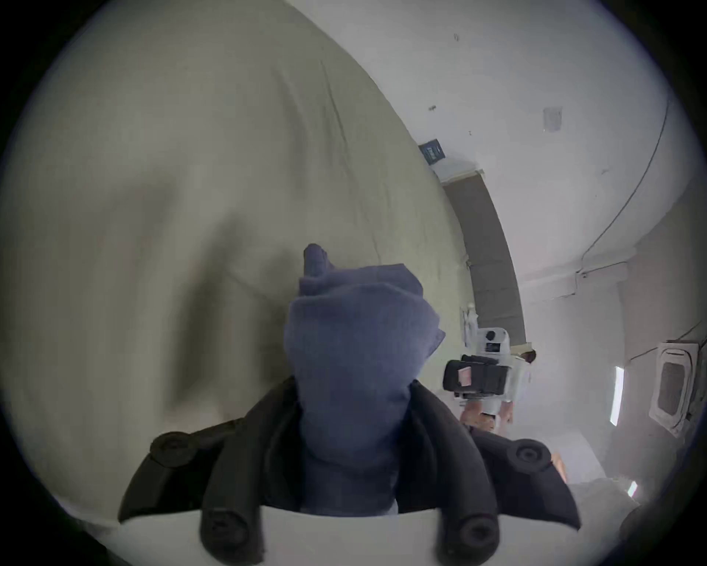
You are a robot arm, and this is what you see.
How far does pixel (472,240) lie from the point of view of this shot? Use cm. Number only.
112.9
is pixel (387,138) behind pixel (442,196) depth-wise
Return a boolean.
False
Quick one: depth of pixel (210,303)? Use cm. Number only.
10.4
